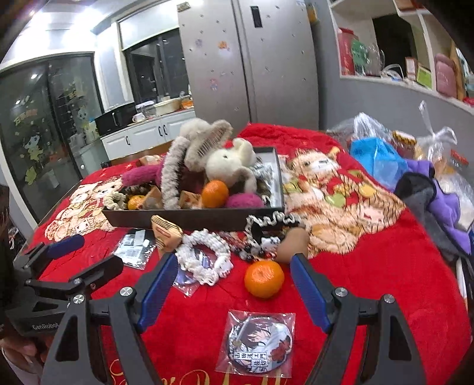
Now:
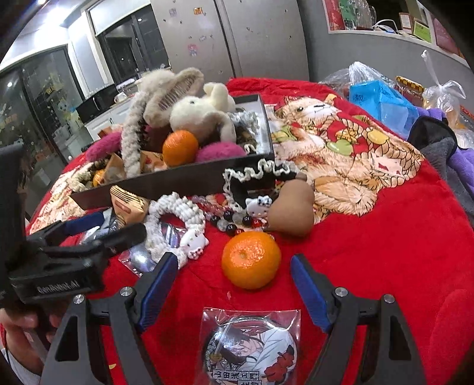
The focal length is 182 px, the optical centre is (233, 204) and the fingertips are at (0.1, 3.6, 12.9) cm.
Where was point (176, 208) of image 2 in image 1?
[208, 241]
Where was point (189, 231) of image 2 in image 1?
[220, 257]
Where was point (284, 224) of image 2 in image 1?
[287, 257]
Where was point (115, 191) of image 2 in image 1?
[156, 220]
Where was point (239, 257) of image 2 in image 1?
[258, 275]
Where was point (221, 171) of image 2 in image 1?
[245, 216]
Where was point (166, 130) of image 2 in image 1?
[200, 175]
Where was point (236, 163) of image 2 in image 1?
[257, 212]
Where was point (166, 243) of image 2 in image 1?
[201, 265]
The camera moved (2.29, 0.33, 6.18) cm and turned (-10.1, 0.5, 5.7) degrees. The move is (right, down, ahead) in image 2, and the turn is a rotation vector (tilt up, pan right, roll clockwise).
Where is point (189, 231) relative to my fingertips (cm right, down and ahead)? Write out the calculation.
Match in image 1: (220, 257)
Lens distortion: small
With the camera's turn undone = (220, 257) rotated by (10.1, -0.5, -5.7) degrees = (222, 225)
Parallax in x = 222 − 189 = 33 px
Pixels from centre = 222 − 233 = -11 px
Depth = (focal length × move right − pixels from centre × move ahead) / parallax = (182 × 2.29 − (-11) × 6.18) / 33 = (416.78 − (-67.98)) / 33 = 484.76 / 33 = 14.7 cm
Right of the camera = (x − centre x) × depth / focal length = (189 − 233) × 14.7 / 182 = -3.6 cm
Down from the camera = (y − centre y) × depth / focal length = (231 − 204) × 14.7 / 182 = 2.2 cm
From the fingertips = (right, down, depth) − fingertips = (-3.6, 2.2, 14.7) − (0.1, 3.6, 12.9) = (-3.7, -1.4, 1.8) cm
If I closed now, would that point be between the fingertips? no
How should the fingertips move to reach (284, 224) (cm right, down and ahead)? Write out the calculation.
Match in image 1: (287, 257)
Lens distortion: small
With the camera's turn undone = (287, 257) rotated by (10.1, -0.5, -5.7) degrees = (287, 218)
Parallax in y = 218 − 224 = -6 px, too small to triangulate
Depth ≈ 11.9 cm
Right of the camera = (x − centre x) × depth / focal length = (284 − 233) × 11.9 / 182 = 3.3 cm
Down from the camera = (y − centre y) × depth / focal length = (224 − 204) × 11.9 / 182 = 1.3 cm
From the fingertips = (right, down, depth) − fingertips = (3.3, 1.3, 11.9) − (0.1, 3.6, 12.9) = (3.2, -2.3, -1.0) cm
If I closed now, would that point be between the fingertips? no
